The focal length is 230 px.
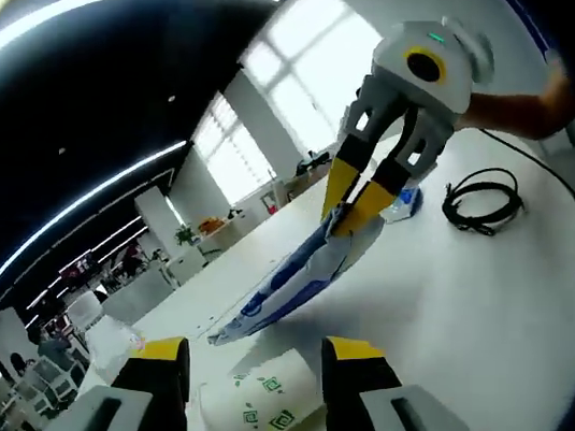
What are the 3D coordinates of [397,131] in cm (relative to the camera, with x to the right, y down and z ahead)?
(114.3, -87.2, 204.9)

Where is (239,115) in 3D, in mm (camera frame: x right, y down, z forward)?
(-762, -1676, 3484)

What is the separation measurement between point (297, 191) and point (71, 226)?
16.228ft

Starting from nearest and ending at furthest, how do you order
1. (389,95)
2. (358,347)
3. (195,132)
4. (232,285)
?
(358,347) → (389,95) → (232,285) → (195,132)

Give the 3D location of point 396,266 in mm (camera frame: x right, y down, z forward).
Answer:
(142, 62, 267)

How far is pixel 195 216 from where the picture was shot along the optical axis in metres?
5.751

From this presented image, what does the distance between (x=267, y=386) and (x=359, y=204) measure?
0.148 metres

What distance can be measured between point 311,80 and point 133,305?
296.4cm

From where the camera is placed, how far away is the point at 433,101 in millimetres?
128

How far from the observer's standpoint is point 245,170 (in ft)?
13.721

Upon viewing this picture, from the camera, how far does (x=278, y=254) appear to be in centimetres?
58.7

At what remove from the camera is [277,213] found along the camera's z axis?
1.254 metres

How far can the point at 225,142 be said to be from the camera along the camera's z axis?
4151 millimetres

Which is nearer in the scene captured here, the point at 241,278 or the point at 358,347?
the point at 358,347

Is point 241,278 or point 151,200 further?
point 151,200

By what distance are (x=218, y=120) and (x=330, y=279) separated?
4.395 metres

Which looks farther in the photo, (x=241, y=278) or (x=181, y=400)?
(x=241, y=278)

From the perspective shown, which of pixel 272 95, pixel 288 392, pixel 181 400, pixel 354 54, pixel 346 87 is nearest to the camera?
pixel 181 400

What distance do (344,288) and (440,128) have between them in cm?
22.9

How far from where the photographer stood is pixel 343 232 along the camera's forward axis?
169mm

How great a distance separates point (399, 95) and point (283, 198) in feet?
8.098

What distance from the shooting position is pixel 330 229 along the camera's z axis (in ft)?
0.539

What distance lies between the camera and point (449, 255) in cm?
21.5
